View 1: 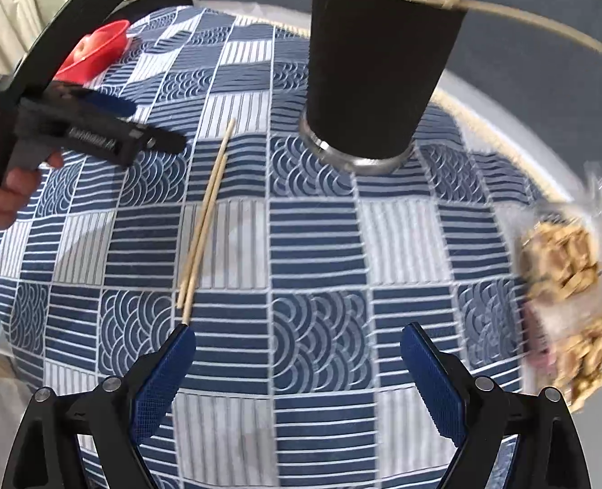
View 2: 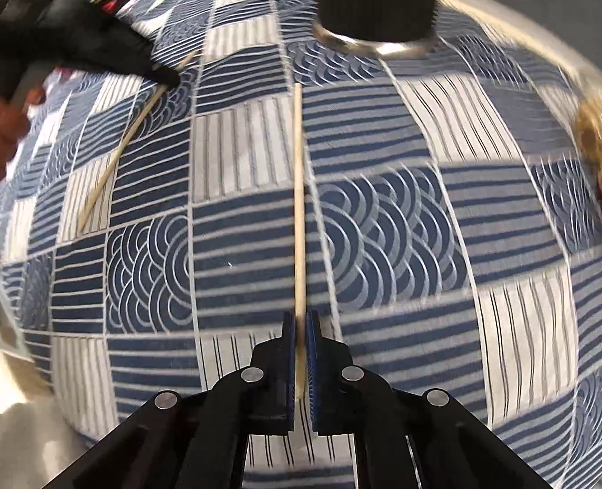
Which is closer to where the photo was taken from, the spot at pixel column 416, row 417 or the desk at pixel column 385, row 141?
The spot at pixel column 416, row 417.
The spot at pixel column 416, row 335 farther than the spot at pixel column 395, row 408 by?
About 2.1 in.
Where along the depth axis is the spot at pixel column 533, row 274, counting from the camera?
About 4.4 in.
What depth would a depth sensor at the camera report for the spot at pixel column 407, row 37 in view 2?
About 6.0 in.
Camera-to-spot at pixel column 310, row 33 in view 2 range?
About 7.4 in.
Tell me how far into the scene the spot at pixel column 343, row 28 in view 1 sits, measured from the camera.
About 5.2 in.
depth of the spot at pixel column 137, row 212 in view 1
About 8.6 in.
